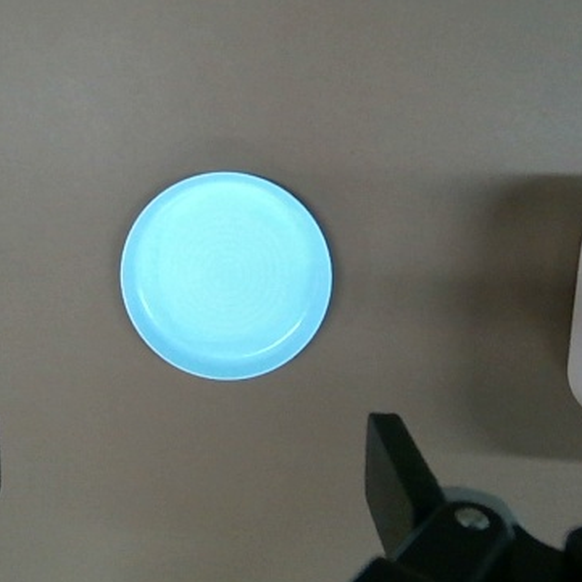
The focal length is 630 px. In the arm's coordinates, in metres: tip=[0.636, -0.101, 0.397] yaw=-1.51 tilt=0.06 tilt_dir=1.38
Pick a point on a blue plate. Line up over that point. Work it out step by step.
Blue plate: at (226, 274)
Spot straight below the gripper: (237, 248)
Error right in the image ≈ -0.010 m
Error up in the image ≈ -0.023 m
Image right, in the arm's axes = (cos(yaw), sin(yaw)) = (cos(-1.51), sin(-1.51)) = (0.061, -0.998)
Image up, in the arm's axes = (-sin(yaw), cos(yaw)) = (0.998, 0.061)
Move = error right * image right + error up * image up = -0.010 * (0.061, -0.998) + (-0.023) * (0.998, 0.061) = (-0.024, 0.009) m
Target = tip + move = (0.636, -0.101) + (-0.024, 0.009) = (0.612, -0.092) m
Distance to move = sqrt((-0.024)^2 + 0.009^2) = 0.026 m
Already lined up (within 0.02 m)? 0.026 >= 0.02, so no
